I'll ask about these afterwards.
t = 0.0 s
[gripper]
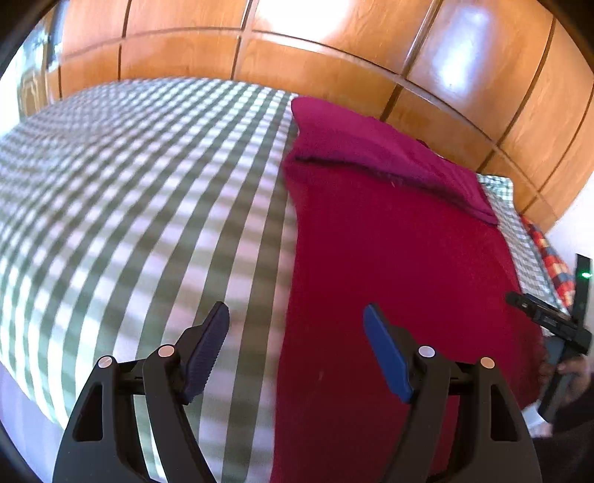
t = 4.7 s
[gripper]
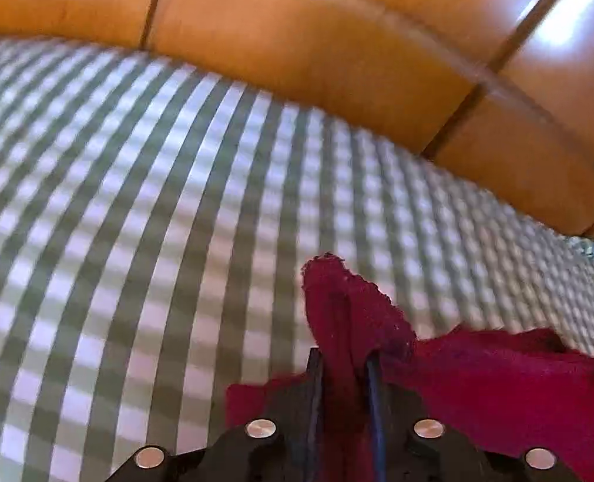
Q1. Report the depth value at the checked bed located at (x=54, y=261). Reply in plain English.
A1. The depth of the checked bed located at (x=54, y=261) is 0.172 m.

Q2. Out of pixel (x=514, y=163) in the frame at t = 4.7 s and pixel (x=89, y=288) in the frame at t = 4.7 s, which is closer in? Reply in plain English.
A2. Out of pixel (x=514, y=163) in the frame at t = 4.7 s and pixel (x=89, y=288) in the frame at t = 4.7 s, closest to the camera is pixel (x=89, y=288) in the frame at t = 4.7 s.

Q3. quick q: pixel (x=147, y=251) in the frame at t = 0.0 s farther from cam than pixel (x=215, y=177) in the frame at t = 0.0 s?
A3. Nope.

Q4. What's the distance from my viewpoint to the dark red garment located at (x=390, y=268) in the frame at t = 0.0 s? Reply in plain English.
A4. The dark red garment located at (x=390, y=268) in the frame at t = 0.0 s is at a depth of 0.181 m.

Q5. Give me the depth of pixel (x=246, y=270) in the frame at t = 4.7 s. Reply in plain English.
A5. The depth of pixel (x=246, y=270) in the frame at t = 4.7 s is 0.219 m.

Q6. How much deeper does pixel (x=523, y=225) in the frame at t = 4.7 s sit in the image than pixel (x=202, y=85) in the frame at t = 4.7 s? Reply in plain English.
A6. Seen from the camera, pixel (x=523, y=225) in the frame at t = 4.7 s lies further off than pixel (x=202, y=85) in the frame at t = 4.7 s by about 0.109 m.

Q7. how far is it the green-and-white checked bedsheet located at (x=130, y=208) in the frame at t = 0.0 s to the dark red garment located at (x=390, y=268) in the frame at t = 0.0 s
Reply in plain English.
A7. Measured in 3D, the distance from the green-and-white checked bedsheet located at (x=130, y=208) in the frame at t = 0.0 s to the dark red garment located at (x=390, y=268) in the frame at t = 0.0 s is 0.223 m.

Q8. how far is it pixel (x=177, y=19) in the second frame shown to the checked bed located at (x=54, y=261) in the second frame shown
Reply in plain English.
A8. As the crow flies, pixel (x=177, y=19) in the second frame shown to the checked bed located at (x=54, y=261) in the second frame shown is 0.320 m.

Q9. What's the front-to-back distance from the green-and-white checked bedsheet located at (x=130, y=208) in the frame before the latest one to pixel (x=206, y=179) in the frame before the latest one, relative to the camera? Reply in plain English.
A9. The depth gap between the green-and-white checked bedsheet located at (x=130, y=208) in the frame before the latest one and the farther pixel (x=206, y=179) in the frame before the latest one is 0.043 m.

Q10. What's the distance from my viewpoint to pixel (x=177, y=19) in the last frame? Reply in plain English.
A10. Pixel (x=177, y=19) in the last frame appears at a camera distance of 0.350 m.

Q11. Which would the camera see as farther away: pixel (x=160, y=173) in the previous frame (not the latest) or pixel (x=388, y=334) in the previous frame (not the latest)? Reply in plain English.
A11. Between pixel (x=388, y=334) in the previous frame (not the latest) and pixel (x=160, y=173) in the previous frame (not the latest), the one that lies farther from the camera is pixel (x=160, y=173) in the previous frame (not the latest).

